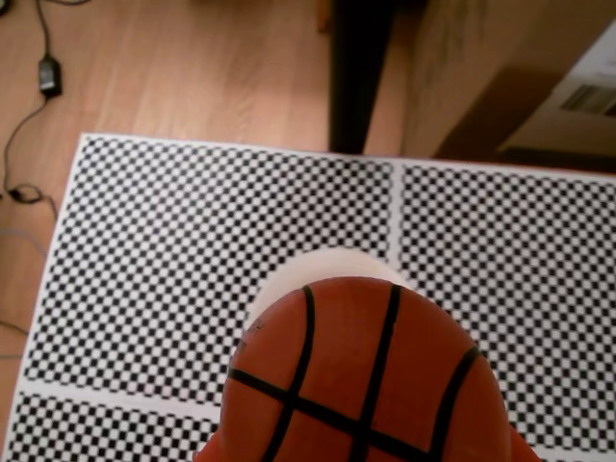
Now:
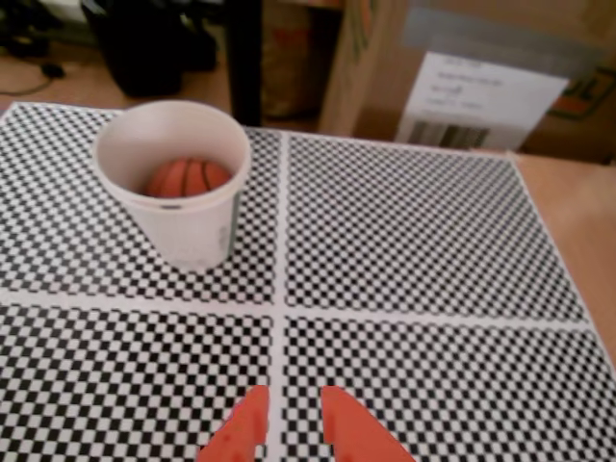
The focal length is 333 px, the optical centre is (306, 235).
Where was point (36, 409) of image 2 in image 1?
out of view
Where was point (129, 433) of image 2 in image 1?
out of view
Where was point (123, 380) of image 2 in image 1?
out of view
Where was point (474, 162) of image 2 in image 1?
out of view
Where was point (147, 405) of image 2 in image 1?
out of view
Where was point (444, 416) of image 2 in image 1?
out of view
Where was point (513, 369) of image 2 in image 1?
out of view
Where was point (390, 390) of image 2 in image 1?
out of view
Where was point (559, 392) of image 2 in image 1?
out of view
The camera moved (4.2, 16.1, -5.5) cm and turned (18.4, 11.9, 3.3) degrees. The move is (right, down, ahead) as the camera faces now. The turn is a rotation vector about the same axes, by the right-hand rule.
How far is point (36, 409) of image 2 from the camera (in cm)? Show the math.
In image 1: out of view, so can't triangulate
Depth by eye ≈ 19.2 cm
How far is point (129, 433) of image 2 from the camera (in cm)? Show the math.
In image 1: out of view, so can't triangulate
Depth by eye ≈ 19.4 cm
